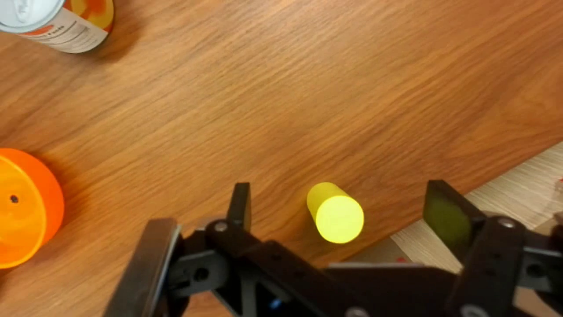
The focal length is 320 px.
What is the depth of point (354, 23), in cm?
25.3
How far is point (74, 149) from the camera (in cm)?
26.2
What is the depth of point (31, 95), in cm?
25.8
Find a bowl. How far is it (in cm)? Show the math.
Pixel: (52, 207)
Opposite edges: (32, 156), (32, 256)
Apparent size = 256 − 156 = 100 px
Physical size ≈ 7.5 cm
Depth = focal length × physical size / apparent size = 320 × 7.5 / 100 = 24.0 cm
